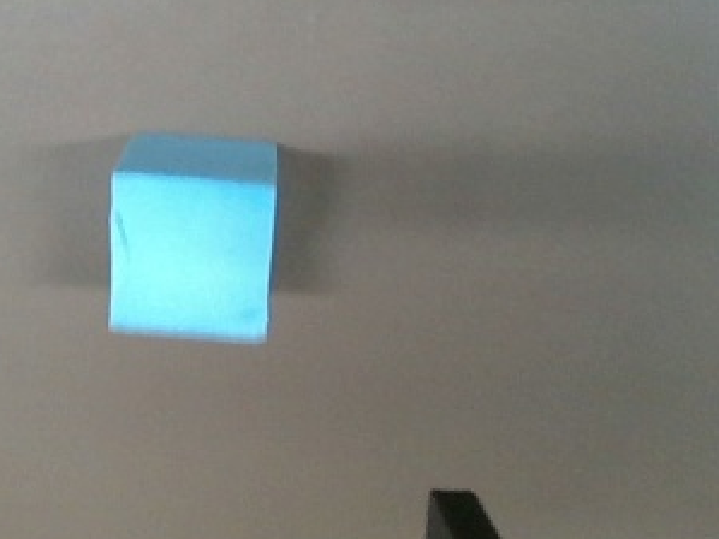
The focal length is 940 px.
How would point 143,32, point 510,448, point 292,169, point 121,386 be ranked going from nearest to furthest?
point 143,32, point 292,169, point 121,386, point 510,448

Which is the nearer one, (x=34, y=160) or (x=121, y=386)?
(x=34, y=160)

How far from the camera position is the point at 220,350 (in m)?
0.416

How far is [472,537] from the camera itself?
0.138 meters

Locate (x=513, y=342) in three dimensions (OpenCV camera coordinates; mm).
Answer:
(65, 31, 426)

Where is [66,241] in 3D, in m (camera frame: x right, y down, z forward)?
(-0.127, -0.012, 0.391)

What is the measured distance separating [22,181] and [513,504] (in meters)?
0.267

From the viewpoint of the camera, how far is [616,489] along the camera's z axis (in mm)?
458

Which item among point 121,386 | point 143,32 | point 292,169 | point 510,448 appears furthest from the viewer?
point 510,448

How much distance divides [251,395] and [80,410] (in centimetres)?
7.9

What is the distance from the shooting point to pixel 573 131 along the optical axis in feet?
1.291

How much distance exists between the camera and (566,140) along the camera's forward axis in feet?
1.295

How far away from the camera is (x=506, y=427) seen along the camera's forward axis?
0.441 m

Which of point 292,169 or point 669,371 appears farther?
point 669,371

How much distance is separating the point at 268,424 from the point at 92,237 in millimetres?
118

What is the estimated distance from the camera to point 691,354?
436 millimetres

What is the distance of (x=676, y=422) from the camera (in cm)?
44.7

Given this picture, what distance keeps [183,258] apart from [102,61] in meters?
0.092

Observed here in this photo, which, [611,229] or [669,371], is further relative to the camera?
[669,371]

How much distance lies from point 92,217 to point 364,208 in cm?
11.6

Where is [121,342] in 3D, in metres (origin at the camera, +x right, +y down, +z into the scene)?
(-0.107, 0.033, 0.411)

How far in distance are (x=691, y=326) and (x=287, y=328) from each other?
6.84 inches

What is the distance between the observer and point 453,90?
1.256 ft
